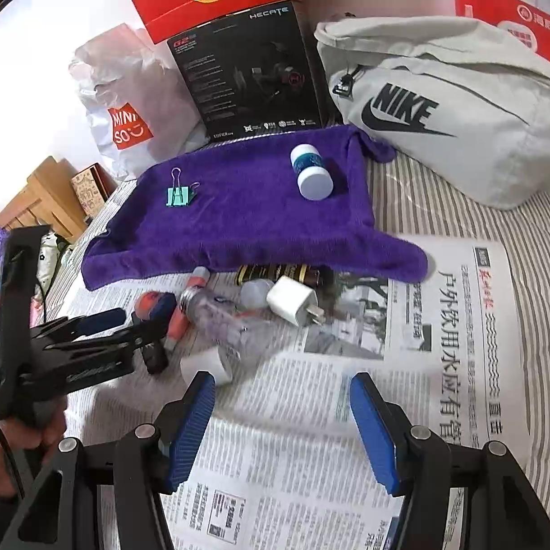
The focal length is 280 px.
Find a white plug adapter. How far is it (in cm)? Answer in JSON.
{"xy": [290, 300], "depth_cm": 20.4}
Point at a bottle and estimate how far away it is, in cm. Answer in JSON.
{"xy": [213, 314], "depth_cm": 20.3}
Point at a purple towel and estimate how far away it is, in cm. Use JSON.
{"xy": [248, 214], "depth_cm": 29.8}
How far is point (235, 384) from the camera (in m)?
0.205
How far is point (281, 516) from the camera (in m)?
0.144
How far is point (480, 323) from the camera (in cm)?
17.5
